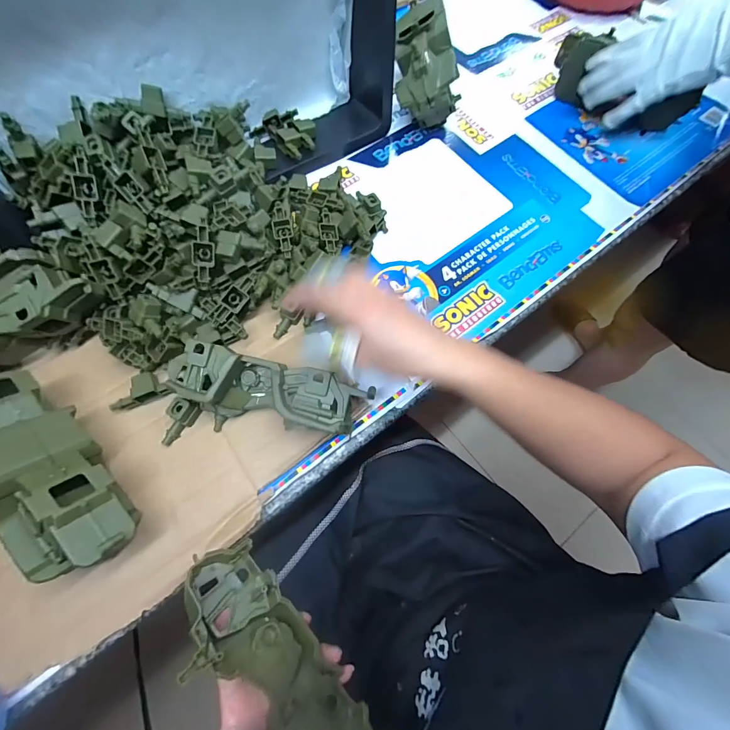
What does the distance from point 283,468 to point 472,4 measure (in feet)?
2.591

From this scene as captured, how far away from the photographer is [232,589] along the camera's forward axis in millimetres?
280

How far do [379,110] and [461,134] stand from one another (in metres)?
0.120

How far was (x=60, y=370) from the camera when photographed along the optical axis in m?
0.370

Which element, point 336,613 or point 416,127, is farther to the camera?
point 416,127

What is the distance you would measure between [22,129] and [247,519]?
41.4 centimetres

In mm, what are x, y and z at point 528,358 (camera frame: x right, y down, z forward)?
(588, -24, 1285)

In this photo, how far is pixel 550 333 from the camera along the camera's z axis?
1.225 metres

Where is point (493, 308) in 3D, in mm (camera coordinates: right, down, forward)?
(146, -64, 407)

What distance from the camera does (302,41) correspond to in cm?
41.3

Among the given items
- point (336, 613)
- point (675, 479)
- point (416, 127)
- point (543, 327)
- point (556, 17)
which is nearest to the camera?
point (675, 479)

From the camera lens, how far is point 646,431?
285 millimetres

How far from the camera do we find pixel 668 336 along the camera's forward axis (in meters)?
0.622

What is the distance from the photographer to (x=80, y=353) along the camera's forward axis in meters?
0.372

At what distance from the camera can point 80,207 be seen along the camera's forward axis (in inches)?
13.64

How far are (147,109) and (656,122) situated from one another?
25.28 inches

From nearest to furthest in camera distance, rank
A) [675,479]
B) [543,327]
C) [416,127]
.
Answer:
[675,479]
[416,127]
[543,327]

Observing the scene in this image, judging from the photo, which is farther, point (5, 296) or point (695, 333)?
point (695, 333)

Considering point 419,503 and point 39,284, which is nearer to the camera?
point 39,284

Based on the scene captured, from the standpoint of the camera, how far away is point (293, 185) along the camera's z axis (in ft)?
1.411

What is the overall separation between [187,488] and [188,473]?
0.52 inches

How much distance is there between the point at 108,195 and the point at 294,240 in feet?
0.603

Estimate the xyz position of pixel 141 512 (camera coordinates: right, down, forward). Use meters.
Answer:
(-0.200, 0.132, 0.320)
